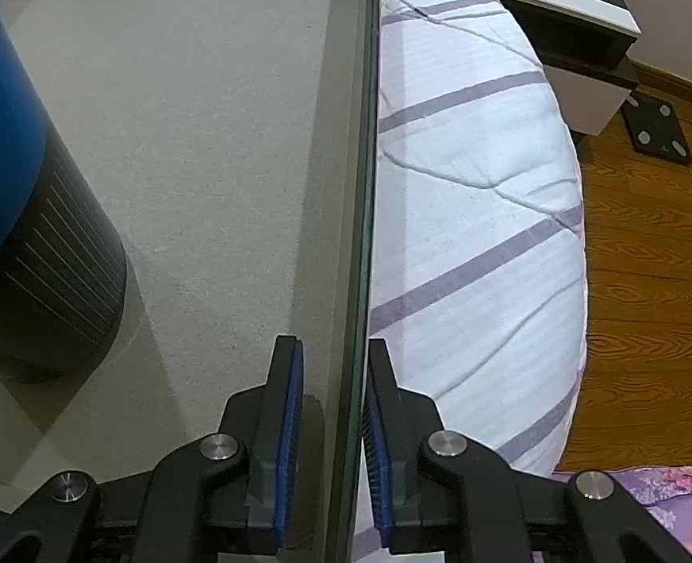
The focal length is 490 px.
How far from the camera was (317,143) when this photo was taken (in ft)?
0.586

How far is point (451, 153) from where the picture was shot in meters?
0.189

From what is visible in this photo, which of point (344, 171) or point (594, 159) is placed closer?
point (344, 171)

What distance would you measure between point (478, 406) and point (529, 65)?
0.565 feet

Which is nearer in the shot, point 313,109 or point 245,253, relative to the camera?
point 245,253

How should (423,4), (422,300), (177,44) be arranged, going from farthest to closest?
(423,4) → (177,44) → (422,300)

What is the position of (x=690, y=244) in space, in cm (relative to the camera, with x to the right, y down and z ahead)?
(95.2, -7.5, 111.1)

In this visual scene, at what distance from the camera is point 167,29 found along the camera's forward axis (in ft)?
0.642

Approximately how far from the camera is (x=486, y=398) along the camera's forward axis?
0.154 metres

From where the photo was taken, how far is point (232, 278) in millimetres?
155

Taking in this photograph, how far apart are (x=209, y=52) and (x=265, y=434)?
0.173 metres

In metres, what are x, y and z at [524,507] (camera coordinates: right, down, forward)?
(0.029, 0.037, 0.071)

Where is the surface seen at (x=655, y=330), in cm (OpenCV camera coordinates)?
(73.4, 13.4, 99.4)

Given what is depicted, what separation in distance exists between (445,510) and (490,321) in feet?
0.334

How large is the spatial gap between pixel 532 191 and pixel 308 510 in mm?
146

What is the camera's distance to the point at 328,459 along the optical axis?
0.135m

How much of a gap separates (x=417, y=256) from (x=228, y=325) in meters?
0.068

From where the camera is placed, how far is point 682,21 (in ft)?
3.509

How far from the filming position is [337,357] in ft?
0.474

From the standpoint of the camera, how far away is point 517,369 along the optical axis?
0.160 metres

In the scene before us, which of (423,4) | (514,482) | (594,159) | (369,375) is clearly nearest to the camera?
(514,482)

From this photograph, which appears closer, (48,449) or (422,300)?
(48,449)

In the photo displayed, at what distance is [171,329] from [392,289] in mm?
73
